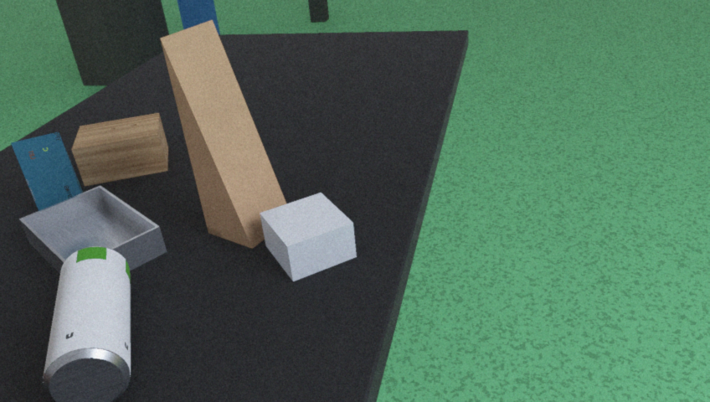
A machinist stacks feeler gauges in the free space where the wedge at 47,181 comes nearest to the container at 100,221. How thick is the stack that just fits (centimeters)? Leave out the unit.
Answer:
3.6
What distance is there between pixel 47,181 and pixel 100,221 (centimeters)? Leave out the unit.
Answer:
7.8
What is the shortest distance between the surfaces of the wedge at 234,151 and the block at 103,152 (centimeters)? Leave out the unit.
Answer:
14.7
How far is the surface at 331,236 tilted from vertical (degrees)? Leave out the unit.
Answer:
0
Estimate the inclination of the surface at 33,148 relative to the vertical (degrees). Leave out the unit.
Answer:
0
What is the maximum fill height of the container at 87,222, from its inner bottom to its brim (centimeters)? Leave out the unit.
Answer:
2.6
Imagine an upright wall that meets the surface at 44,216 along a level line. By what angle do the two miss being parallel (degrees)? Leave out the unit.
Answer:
0
